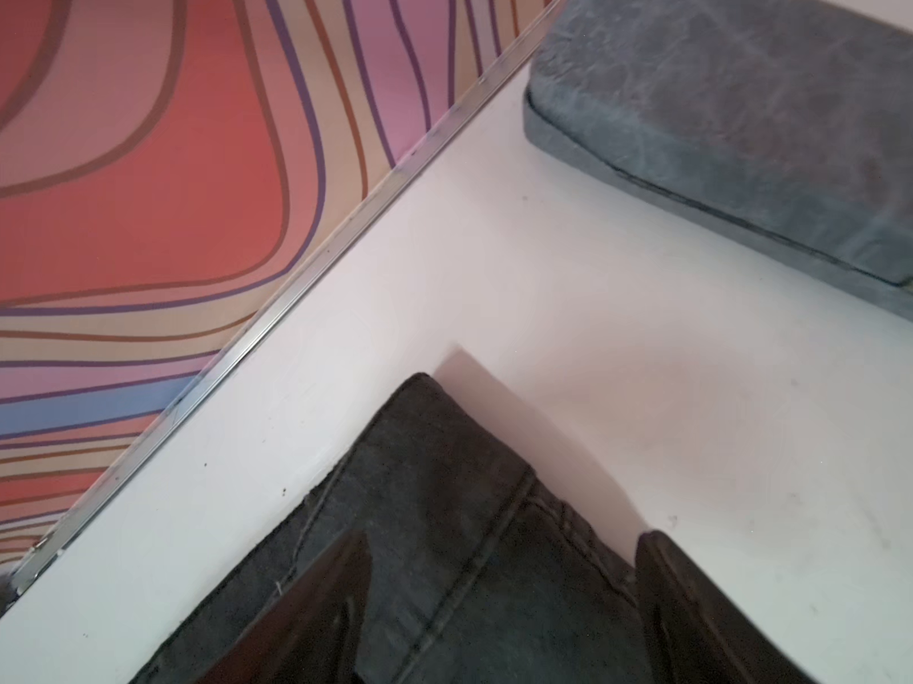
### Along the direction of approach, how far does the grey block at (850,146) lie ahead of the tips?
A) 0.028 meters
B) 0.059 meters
B

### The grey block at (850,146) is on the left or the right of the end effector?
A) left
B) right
B

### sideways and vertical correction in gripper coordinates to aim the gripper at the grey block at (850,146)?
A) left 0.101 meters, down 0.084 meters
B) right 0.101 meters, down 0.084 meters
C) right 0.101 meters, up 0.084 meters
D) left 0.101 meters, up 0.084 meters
C

